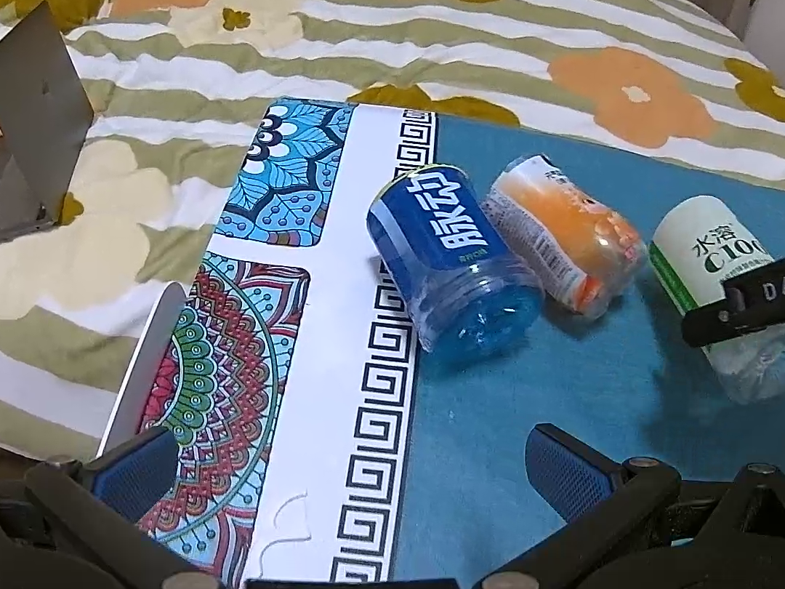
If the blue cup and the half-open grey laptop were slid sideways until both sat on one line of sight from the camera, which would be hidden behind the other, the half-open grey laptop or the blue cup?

the half-open grey laptop

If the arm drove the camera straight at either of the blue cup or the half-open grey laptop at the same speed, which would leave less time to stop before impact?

the blue cup

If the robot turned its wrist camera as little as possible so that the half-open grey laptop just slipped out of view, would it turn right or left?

right

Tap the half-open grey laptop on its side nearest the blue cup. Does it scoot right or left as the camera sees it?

left

